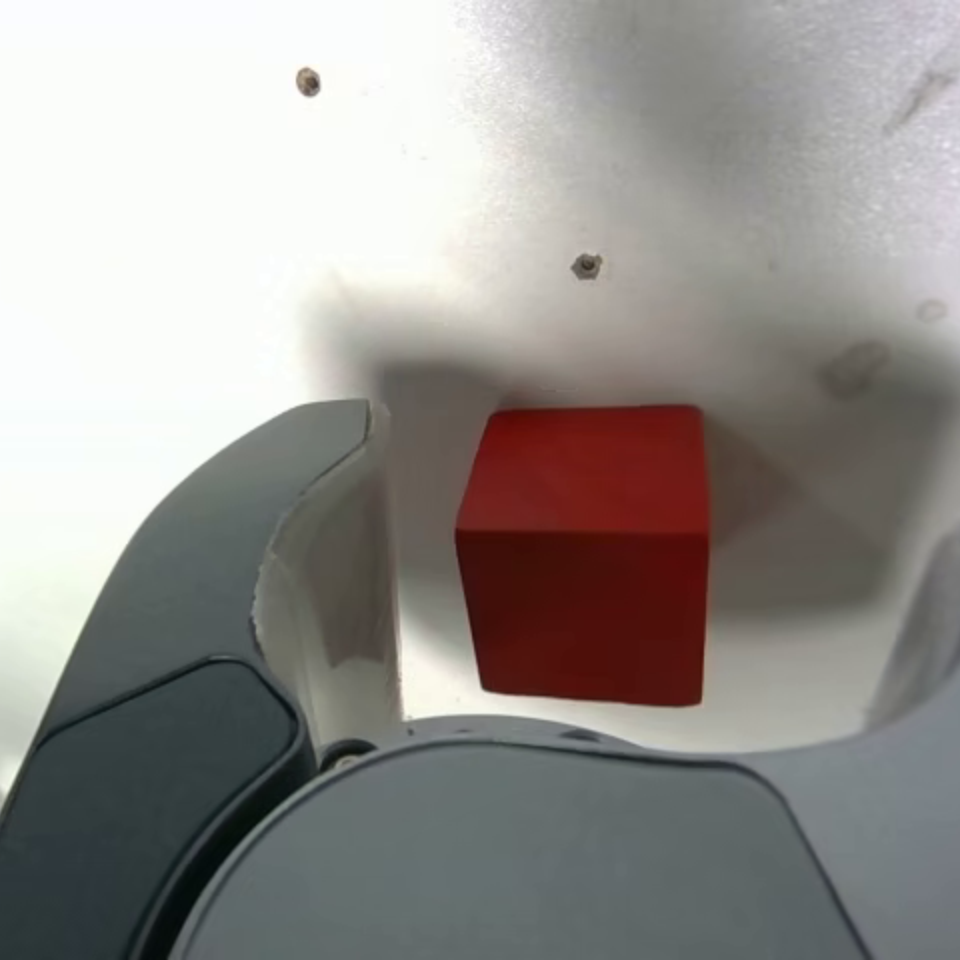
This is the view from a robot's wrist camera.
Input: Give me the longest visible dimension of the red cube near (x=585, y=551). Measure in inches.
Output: 2.1 inches
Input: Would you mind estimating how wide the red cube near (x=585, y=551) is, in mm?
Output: 37 millimetres
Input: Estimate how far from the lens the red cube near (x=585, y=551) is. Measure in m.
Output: 0.119 metres
